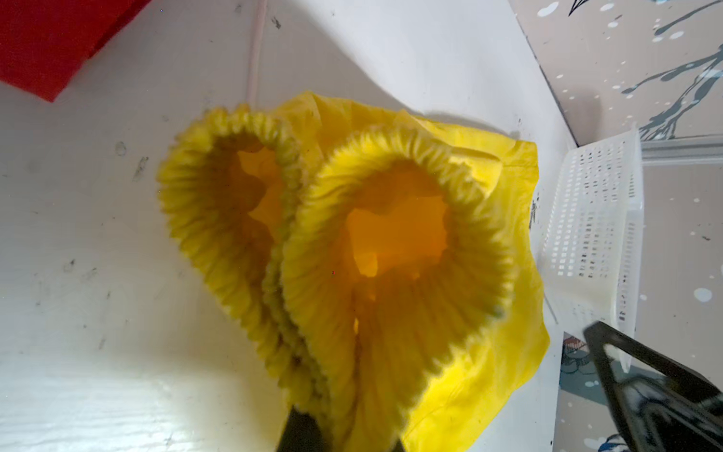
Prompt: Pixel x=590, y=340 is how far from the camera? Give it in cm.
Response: 26.1 cm

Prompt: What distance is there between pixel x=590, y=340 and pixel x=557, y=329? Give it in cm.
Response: 49.1 cm

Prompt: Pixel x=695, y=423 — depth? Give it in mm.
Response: 196 mm

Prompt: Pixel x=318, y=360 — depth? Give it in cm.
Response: 7.4 cm

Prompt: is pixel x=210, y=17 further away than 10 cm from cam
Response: yes

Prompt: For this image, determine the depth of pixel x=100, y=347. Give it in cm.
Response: 13.3 cm

